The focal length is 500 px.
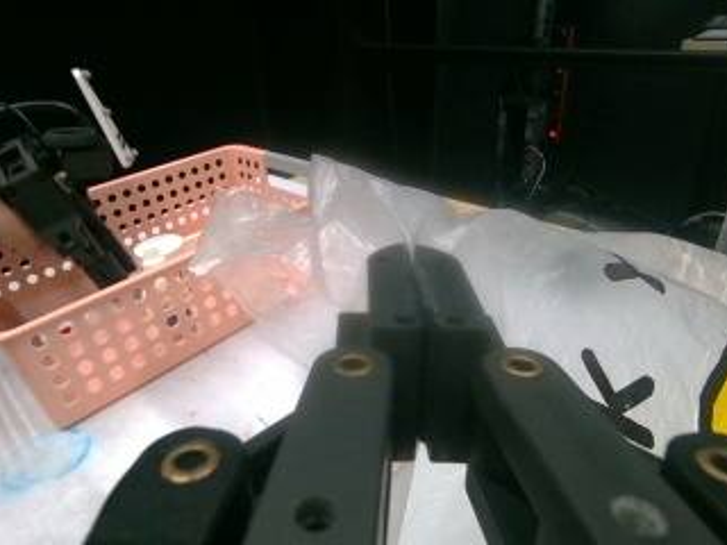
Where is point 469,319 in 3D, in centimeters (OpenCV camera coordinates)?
(1.7, 0.8, 8.1)

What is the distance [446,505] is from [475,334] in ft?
0.630

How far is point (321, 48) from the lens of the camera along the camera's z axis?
4.672ft

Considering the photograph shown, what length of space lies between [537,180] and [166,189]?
5.362 ft

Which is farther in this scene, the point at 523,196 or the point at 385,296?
the point at 523,196

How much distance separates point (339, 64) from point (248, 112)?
0.979 ft

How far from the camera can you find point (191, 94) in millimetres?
1291

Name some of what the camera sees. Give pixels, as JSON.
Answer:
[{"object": "clear plastic bag", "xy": [344, 214]}]

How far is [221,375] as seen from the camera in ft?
1.132

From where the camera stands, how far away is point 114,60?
111.4 cm

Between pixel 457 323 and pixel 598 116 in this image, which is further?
pixel 598 116

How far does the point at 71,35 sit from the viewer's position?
1.033 meters

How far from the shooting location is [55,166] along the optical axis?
366 mm

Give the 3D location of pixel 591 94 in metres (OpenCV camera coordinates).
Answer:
(0.810, -0.633, 1.734)

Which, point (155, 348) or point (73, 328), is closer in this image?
point (73, 328)

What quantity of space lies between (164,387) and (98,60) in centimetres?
103.0

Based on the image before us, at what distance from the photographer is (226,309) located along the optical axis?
1.213ft

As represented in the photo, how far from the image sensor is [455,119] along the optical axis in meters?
1.440
